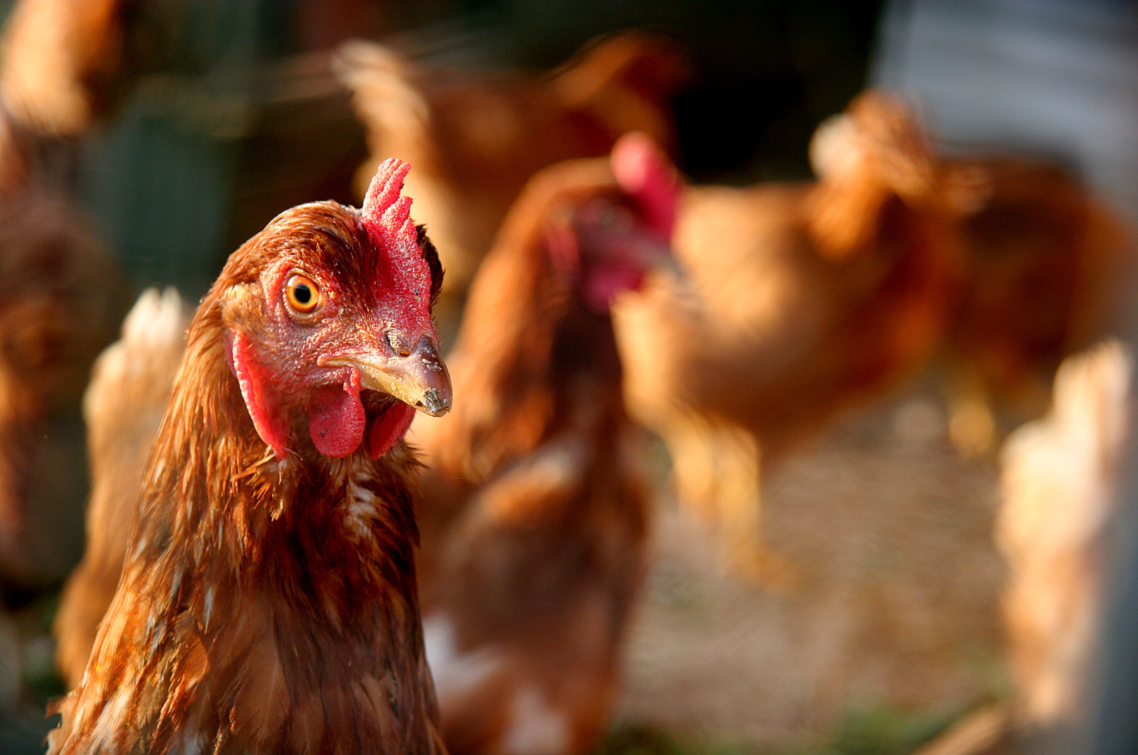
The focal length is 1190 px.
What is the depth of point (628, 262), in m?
0.57
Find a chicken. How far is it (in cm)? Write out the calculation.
Position in the image: (788, 318)
Edges: (678, 491), (917, 130)
Size in the image = sqrt((917 - 678)**2 + (491 - 130)**2) = 433 px
Physical size ~ 29.0 cm
Distance = focal length * physical size / size in the image = 1190 * 29.0 / 433 = 79.7 cm
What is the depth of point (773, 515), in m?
0.94
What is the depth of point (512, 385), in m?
0.54
